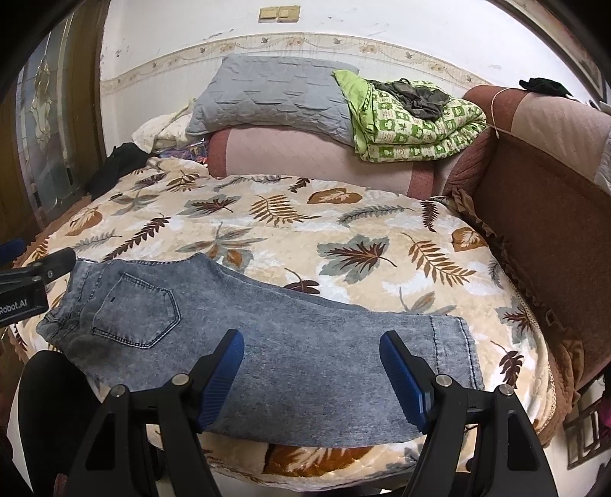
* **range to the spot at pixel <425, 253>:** 468 millimeters.
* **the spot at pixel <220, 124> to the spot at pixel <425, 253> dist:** 766 millimeters.
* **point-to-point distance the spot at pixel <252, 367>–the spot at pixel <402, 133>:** 655 millimeters.
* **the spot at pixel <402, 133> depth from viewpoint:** 535 millimeters.
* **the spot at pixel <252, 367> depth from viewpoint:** 244 millimeters.
